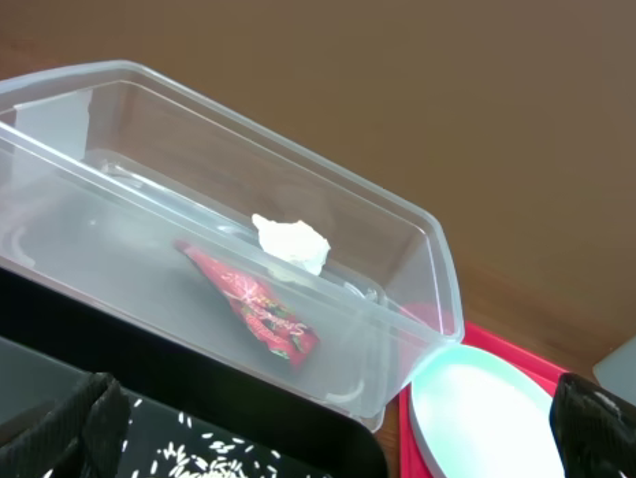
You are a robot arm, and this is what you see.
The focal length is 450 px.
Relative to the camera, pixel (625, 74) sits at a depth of 51 cm.
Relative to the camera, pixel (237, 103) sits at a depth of 59 cm.
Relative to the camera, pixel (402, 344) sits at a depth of 26 cm.
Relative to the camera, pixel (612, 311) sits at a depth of 67 cm.
